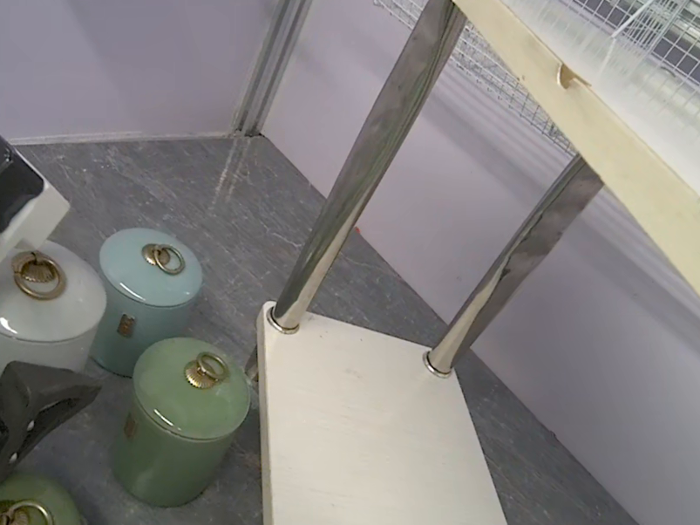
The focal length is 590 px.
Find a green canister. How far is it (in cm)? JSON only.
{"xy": [189, 408], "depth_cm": 37.4}
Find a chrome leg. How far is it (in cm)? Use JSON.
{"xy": [573, 190], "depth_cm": 44.1}
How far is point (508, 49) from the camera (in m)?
0.255
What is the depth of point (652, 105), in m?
0.240
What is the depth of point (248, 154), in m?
0.827
